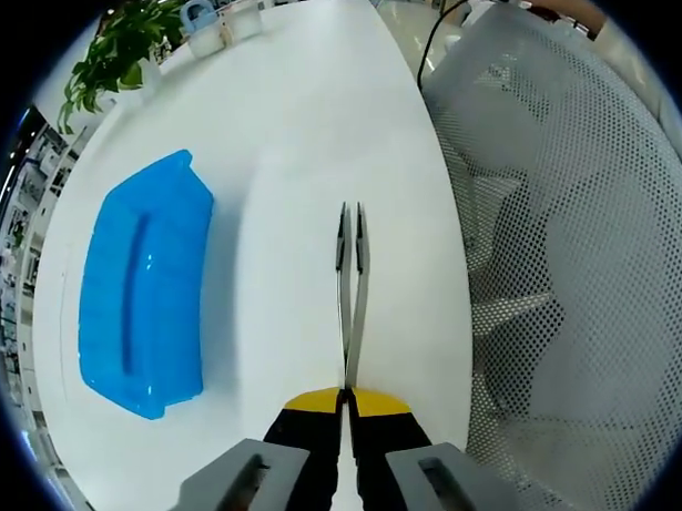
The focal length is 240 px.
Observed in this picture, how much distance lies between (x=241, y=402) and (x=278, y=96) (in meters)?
0.287

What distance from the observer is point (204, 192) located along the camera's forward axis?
0.497 ft

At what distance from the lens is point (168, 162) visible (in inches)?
4.92

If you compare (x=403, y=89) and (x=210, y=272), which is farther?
(x=403, y=89)

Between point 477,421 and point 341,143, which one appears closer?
point 477,421

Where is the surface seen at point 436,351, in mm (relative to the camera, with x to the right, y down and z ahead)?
(55, 55, 118)

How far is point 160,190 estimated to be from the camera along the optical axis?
146 millimetres

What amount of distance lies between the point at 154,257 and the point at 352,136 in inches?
6.60

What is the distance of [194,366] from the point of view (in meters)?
0.116

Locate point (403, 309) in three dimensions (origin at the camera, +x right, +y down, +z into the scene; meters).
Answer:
(0.036, 0.031, 0.129)

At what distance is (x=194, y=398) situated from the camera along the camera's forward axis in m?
0.117

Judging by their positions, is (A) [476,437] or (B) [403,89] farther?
(B) [403,89]

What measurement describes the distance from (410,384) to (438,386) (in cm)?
1.7

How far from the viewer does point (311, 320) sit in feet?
0.430

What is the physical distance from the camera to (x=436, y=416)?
0.343ft

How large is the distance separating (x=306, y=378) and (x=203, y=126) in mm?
283

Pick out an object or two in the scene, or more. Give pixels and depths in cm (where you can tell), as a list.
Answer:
- tweezers (359,315): 13.0 cm
- mesh chair (558,208)
- container (142,287)

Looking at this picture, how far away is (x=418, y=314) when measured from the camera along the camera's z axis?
12.7cm
